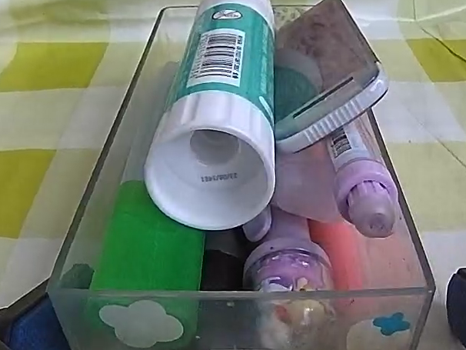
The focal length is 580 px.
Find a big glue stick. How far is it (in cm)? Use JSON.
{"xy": [219, 121], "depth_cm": 12.6}
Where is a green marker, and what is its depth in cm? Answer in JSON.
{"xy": [146, 251], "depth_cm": 12.6}
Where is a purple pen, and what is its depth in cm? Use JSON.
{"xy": [365, 186], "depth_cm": 11.9}
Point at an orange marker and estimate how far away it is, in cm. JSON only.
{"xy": [334, 251], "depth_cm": 13.5}
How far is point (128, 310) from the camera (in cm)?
10.5
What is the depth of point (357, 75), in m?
0.153
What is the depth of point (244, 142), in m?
0.126
